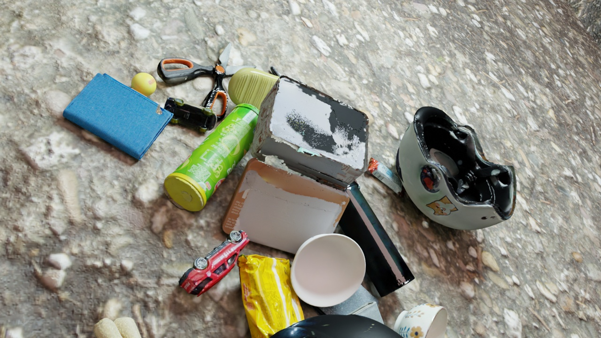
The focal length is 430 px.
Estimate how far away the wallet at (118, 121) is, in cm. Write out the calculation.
Opposite edges: (78, 93), (157, 138)
True size across the line of sight ~ 14.4 cm
Size in the image = sqrt((157 - 78)**2 + (138 - 93)**2) = 91 px
Distance = focal length * true size / size in the image = 430 * 14.4 / 91 = 68.0 cm
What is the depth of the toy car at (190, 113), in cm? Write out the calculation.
Opposite edges: (164, 107), (215, 124)
True size across the line of sight ~ 9.5 cm
Size in the image = sqrt((215 - 164)**2 + (124 - 107)**2) = 54 px
Distance = focal length * true size / size in the image = 430 * 9.5 / 54 = 75.6 cm
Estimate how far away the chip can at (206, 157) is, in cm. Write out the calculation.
Opposite edges: (258, 111), (171, 201)
True size across the line of sight ~ 20.7 cm
Size in the image = sqrt((258 - 171)**2 + (201 - 111)**2) = 125 px
Distance = focal length * true size / size in the image = 430 * 20.7 / 125 = 71.2 cm
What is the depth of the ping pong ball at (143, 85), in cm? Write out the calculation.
Opposite edges: (133, 77), (155, 90)
True size across the line of sight ~ 4.4 cm
Size in the image = sqrt((155 - 133)**2 + (90 - 77)**2) = 26 px
Distance = focal length * true size / size in the image = 430 * 4.4 / 26 = 72.8 cm
